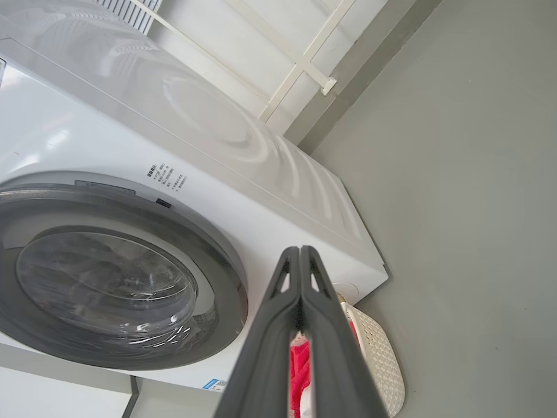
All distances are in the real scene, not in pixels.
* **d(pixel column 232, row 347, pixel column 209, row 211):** 37.6 cm.
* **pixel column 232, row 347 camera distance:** 64.8 cm.
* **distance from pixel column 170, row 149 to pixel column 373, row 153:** 65.2 cm.
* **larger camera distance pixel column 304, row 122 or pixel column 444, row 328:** Pixel column 304, row 122.
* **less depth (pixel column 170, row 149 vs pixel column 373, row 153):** Pixel column 170, row 149.
